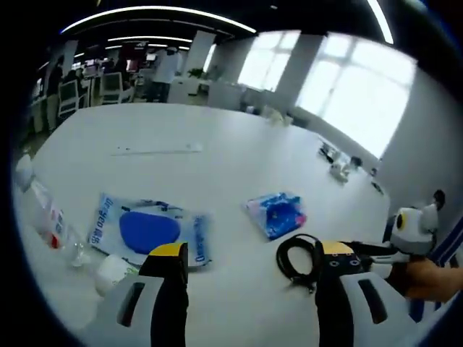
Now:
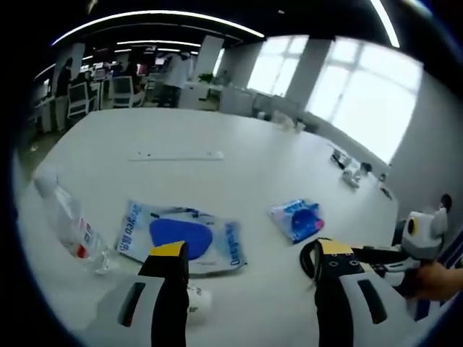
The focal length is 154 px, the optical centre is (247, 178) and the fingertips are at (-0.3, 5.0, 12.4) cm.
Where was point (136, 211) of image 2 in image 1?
[108, 204]
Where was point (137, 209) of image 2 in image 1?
[108, 202]
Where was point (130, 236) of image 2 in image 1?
[101, 229]
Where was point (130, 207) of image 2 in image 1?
[102, 201]
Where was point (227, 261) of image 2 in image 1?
[192, 257]
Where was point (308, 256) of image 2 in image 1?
[285, 254]
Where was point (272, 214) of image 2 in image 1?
[247, 208]
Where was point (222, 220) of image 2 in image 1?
[192, 213]
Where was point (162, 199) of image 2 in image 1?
[134, 192]
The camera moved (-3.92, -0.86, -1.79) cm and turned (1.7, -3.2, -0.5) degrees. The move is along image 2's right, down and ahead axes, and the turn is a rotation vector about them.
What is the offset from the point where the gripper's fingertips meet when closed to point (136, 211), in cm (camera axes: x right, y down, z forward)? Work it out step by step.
Same point in image 1: (108, 204)
Lens distortion: too large to triangulate
Depth ≈ 21.5 cm
Right of the camera ≈ -19.5 cm
Down from the camera ≈ 5.8 cm
From the fingertips = (right, down, depth) - fingertips = (-19.5, 5.8, 21.5) - (-0.3, 5.0, 12.4) = (-19.2, 0.8, 9.1) cm
If I closed now, would that point be between the fingertips? no
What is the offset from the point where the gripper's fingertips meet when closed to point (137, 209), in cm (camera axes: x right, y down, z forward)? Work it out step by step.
Same point in image 1: (108, 202)
Lens distortion: too large to triangulate
Depth ≈ 21.8 cm
Right of the camera ≈ -19.6 cm
Down from the camera ≈ 5.5 cm
From the fingertips = (right, down, depth) - fingertips = (-19.6, 5.5, 21.8) - (-0.3, 5.0, 12.4) = (-19.3, 0.5, 9.4) cm
If I closed now, would that point be between the fingertips? no
